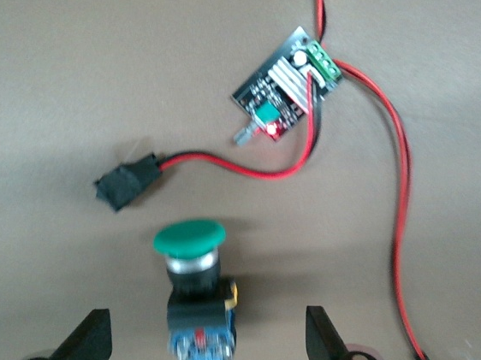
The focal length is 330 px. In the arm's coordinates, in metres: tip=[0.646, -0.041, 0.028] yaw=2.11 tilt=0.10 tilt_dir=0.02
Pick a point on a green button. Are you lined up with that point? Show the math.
Green button: at (195, 272)
Where the gripper would land: (213, 300)
Gap right in the picture ~ -0.009 m
Gap up in the picture ~ 0.016 m
Picture right, in the arm's axes = (cos(yaw), sin(yaw)) = (cos(2.11), sin(2.11)) = (-0.513, 0.858)
Picture up, in the arm's axes = (-sin(yaw), cos(yaw)) = (-0.858, -0.513)
Move = gap right * picture right + gap up * picture up = -0.009 * (-0.513, 0.858) + 0.016 * (-0.858, -0.513) = (-0.009, -0.016) m
Goal = tip + move = (0.646, -0.041) + (-0.009, -0.016) = (0.637, -0.057) m
Distance to move = sqrt((-0.009)**2 + (-0.016)**2) = 0.018 m
Lined up (within 0.02 m)? 0.018 < 0.02, so yes
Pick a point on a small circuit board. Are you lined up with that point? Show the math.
Small circuit board: at (288, 91)
Where the gripper would land: (213, 300)
Gap right in the picture ~ 0.041 m
Gap up in the picture ~ 0.109 m
Picture right, in the arm's axes = (cos(yaw), sin(yaw)) = (cos(2.11), sin(2.11)) = (-0.513, 0.858)
Picture up, in the arm's axes = (-sin(yaw), cos(yaw)) = (-0.858, -0.513)
Move = gap right * picture right + gap up * picture up = 0.041 * (-0.513, 0.858) + 0.109 * (-0.858, -0.513) = (-0.115, -0.021) m
Goal = tip + move = (0.646, -0.041) + (-0.115, -0.021) = (0.531, -0.062) m
Distance to move = sqrt((-0.115)**2 + (-0.021)**2) = 0.117 m
Lined up (within 0.02 m)? 0.117 >= 0.02, so no
